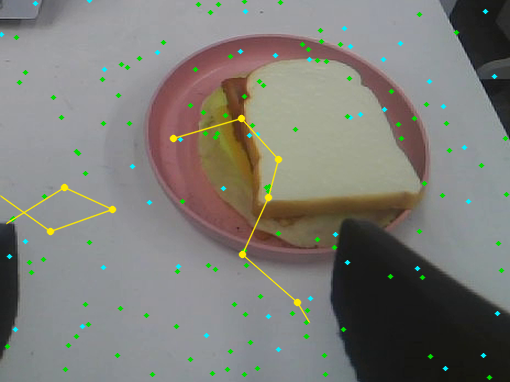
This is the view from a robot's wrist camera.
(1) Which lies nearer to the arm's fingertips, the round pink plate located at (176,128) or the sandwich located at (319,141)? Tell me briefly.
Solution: It's the sandwich that's closer.
